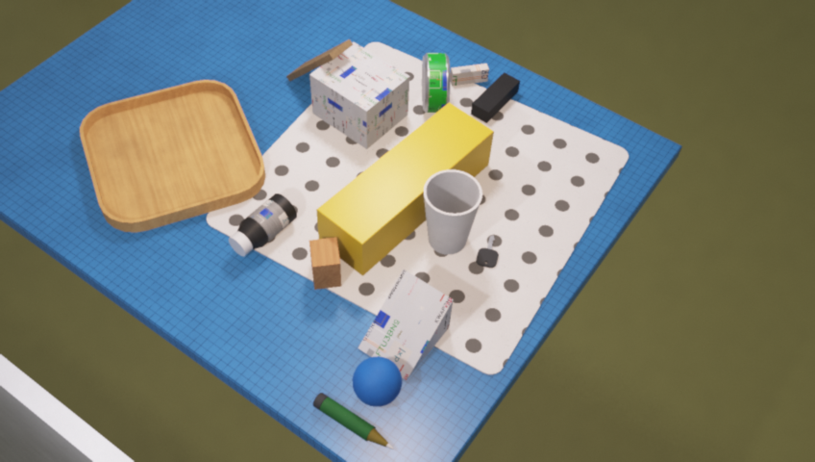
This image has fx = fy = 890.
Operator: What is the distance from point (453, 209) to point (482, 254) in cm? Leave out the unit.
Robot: 7
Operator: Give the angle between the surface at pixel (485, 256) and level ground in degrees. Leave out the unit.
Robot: 1
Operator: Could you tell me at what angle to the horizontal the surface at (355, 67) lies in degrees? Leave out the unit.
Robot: 0
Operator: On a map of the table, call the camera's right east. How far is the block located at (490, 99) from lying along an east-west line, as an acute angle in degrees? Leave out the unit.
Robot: 52
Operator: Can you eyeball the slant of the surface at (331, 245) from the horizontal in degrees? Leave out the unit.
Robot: 0
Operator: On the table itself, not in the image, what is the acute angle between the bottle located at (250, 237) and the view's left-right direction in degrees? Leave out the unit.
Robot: 50
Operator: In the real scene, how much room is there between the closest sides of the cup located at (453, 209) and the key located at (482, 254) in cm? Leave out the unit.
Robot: 2
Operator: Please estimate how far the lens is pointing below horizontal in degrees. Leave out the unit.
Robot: 53
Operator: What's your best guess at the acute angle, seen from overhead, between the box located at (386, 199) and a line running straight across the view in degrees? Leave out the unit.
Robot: 48
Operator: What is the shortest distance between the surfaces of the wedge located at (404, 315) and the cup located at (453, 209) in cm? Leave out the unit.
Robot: 8
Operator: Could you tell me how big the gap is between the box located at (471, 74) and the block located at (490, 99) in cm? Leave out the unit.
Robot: 2
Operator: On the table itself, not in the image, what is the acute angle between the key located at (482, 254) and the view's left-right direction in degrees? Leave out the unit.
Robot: 75
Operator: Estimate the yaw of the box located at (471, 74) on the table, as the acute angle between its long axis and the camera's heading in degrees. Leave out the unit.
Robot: 75
